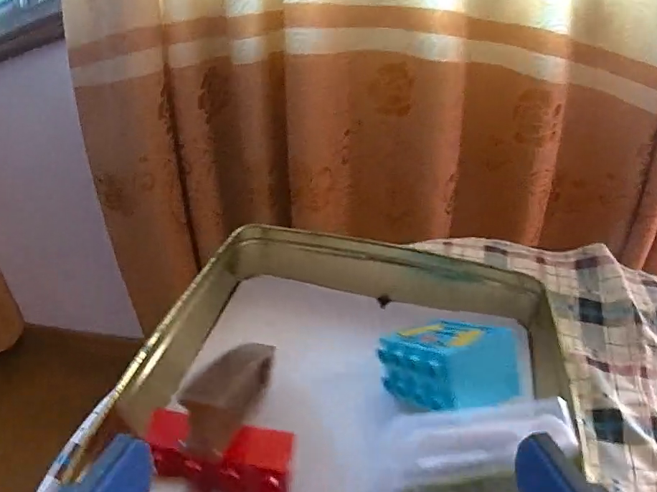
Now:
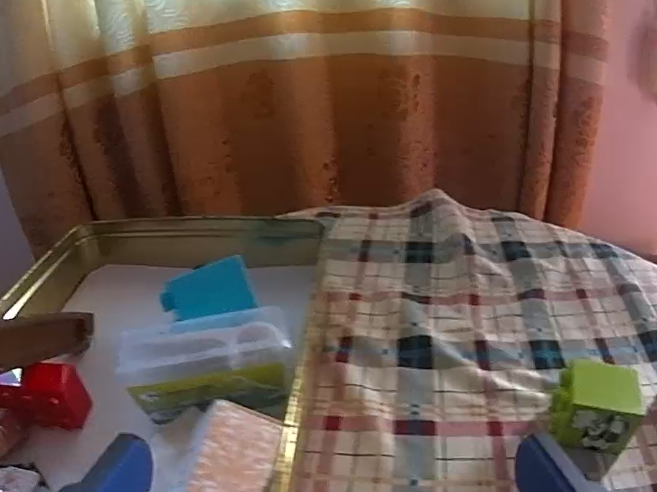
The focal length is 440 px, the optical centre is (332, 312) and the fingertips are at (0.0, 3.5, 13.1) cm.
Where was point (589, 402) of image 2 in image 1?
out of view
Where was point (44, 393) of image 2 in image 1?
[258, 470]
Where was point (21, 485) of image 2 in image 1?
out of view
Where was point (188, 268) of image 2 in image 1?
[363, 297]
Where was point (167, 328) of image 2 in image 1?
[454, 417]
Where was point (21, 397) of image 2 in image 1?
[219, 470]
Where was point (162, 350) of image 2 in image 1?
[457, 444]
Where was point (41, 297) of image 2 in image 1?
[198, 315]
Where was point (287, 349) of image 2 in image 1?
[574, 446]
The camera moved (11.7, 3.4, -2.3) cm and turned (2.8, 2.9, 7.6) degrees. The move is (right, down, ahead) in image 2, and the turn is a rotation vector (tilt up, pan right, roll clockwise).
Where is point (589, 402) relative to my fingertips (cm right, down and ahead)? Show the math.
In image 1: out of view, so can't triangulate
Estimated depth ≈ 17.1 cm
Right of the camera ≈ 11.6 cm
Down from the camera ≈ 4.1 cm
Offset = (right, down, depth) - fingertips = (11.6, 4.1, 17.1) - (0.0, 3.5, 13.1) = (11.6, 0.6, 4.0) cm
If I closed now, would that point be between the fingertips? no
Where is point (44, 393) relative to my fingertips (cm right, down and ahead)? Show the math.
In image 1: (258, 470)
Lens distortion: too large to triangulate
Estimated depth ≈ 18.5 cm
Right of the camera ≈ -14.6 cm
Down from the camera ≈ 4.1 cm
Offset = (right, down, depth) - fingertips = (-14.6, 4.1, 18.5) - (0.0, 3.5, 13.1) = (-14.6, 0.6, 5.4) cm
If I closed now, would that point be between the fingertips? no
